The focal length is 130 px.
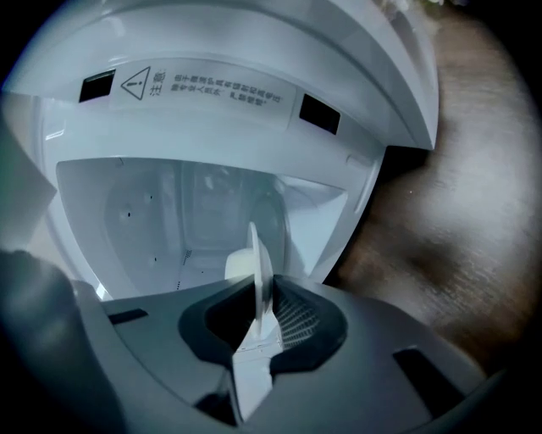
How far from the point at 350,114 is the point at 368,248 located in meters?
0.11

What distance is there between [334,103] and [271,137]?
0.04 metres

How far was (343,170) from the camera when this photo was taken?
2.55 inches

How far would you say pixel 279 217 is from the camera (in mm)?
159

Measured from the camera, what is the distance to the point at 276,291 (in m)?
0.10

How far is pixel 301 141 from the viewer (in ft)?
0.17

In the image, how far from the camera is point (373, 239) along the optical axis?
94mm

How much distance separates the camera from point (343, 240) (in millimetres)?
95

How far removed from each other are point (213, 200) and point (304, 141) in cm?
31.4

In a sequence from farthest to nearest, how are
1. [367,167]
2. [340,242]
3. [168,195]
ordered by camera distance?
[168,195]
[340,242]
[367,167]

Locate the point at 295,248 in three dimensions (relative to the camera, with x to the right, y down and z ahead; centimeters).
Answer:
(2.7, 3.5, 12.8)

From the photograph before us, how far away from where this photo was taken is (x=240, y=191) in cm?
33.1

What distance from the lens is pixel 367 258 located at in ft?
0.32

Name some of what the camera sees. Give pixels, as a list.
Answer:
- plate [254,254]

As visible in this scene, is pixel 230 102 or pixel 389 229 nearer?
pixel 230 102

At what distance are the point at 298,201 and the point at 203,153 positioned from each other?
102 mm

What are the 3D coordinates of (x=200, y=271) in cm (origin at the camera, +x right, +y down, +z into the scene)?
(-19.0, 15.5, 30.6)
